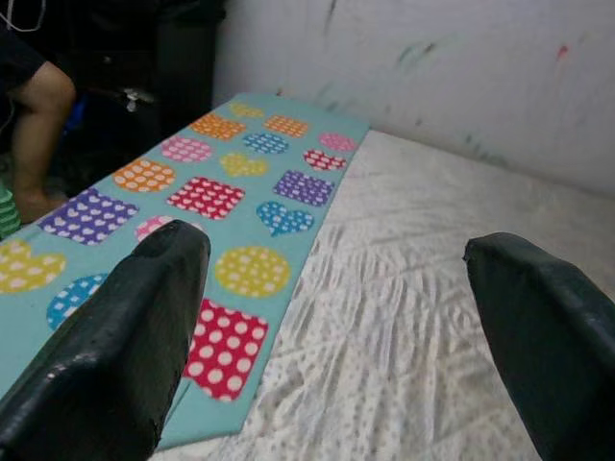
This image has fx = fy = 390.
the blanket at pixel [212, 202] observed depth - 33.0in
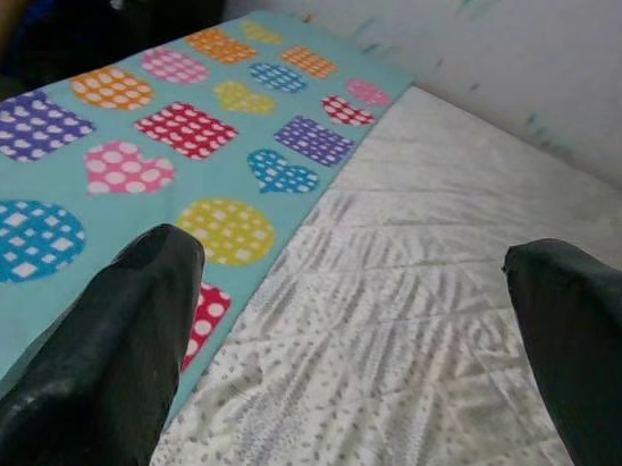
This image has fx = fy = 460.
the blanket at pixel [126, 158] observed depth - 26.8in
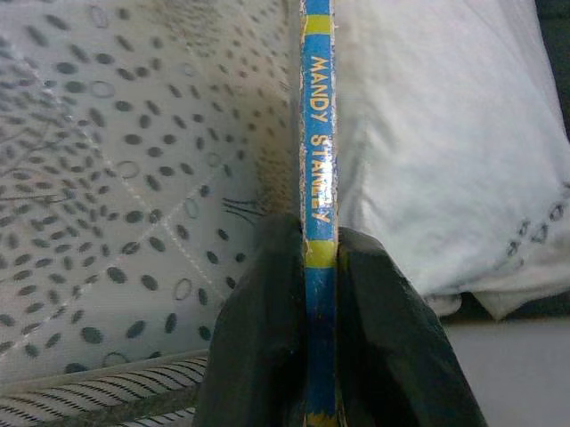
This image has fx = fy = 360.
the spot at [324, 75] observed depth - 3.5in
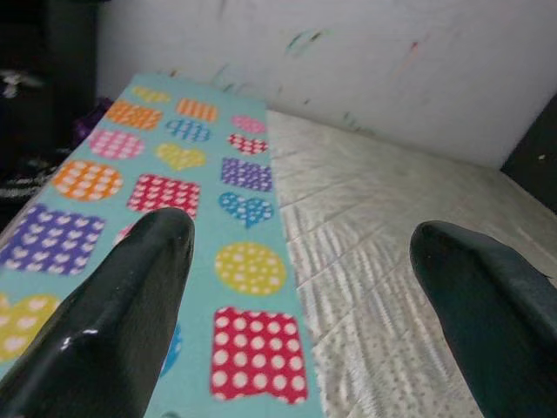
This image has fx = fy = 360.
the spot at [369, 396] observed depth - 19.9in
